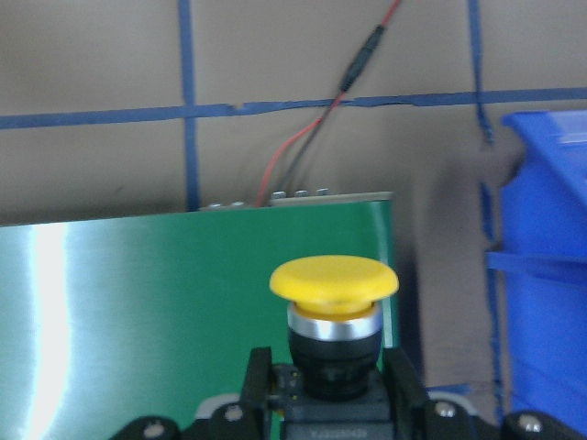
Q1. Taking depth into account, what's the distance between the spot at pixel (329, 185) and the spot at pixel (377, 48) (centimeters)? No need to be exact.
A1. Straight line: 12 cm.

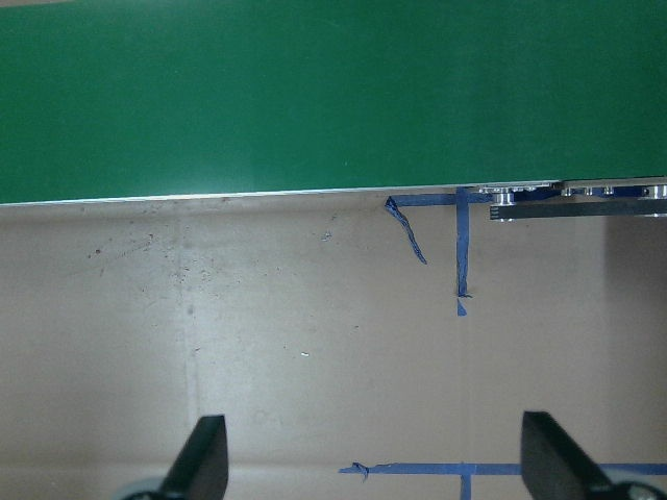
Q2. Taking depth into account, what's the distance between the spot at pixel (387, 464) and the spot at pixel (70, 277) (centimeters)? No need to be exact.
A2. Straight line: 34 cm.

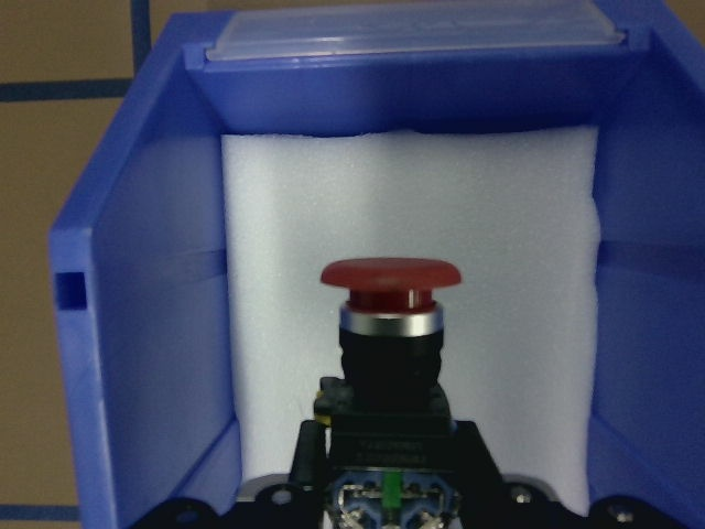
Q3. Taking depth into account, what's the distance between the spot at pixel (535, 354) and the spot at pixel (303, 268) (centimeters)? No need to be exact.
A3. Straight line: 12 cm.

